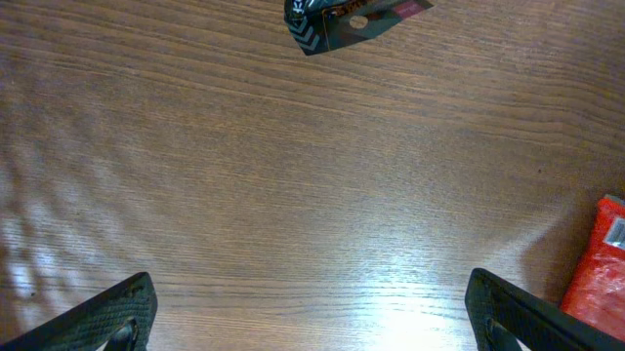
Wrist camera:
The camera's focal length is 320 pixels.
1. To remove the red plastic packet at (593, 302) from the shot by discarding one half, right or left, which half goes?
right
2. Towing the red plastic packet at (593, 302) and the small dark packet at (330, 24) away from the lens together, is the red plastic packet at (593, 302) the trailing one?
no
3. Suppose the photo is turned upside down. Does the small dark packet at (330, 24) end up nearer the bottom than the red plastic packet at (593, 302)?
yes
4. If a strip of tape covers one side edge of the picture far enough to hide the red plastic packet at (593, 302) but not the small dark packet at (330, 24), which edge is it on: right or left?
right
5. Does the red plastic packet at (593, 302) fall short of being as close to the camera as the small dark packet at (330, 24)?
yes
